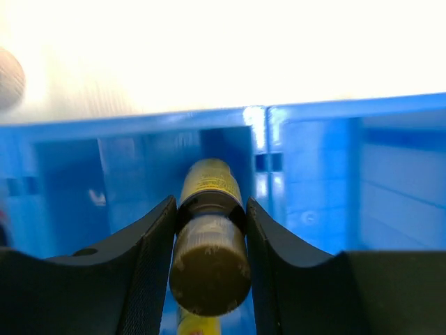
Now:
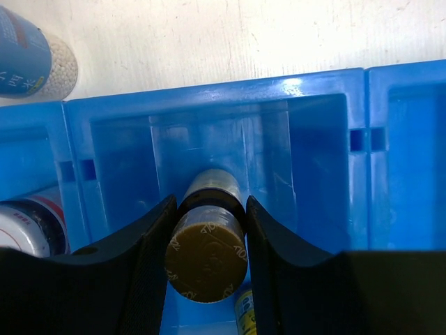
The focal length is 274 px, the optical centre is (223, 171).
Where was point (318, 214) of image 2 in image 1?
hidden
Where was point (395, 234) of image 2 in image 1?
[315, 231]
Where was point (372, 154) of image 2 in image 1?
[272, 173]
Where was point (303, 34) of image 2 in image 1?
[238, 59]
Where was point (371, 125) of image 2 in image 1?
[271, 151]
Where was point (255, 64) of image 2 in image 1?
[195, 83]
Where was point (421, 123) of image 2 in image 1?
[336, 139]
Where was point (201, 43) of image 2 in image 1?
[146, 62]
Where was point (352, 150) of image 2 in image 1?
[256, 170]
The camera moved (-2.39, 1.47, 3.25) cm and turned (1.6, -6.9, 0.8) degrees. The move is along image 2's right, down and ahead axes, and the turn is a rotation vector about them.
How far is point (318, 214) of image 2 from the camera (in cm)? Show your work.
Same point in image 1: hidden, so can't triangulate
Depth: about 19.5 cm
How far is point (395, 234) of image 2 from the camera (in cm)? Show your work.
Same point in image 1: (315, 231)
Lens distortion: small
With the camera's turn undone = (315, 231) rotated by (-1.6, 6.9, -0.8) degrees = (355, 241)
Disparity in x = 355 - 395 = -40 px
Pixels from centre = 355 - 223 = 132 px
Depth = (focal length * move right - pixels from centre * move ahead) / disparity = (274 * (-2.39) - 132 * 3.25) / (-40) = (-654.86 - 429) / (-40) = -1083.86 / (-40) = 27.1 cm
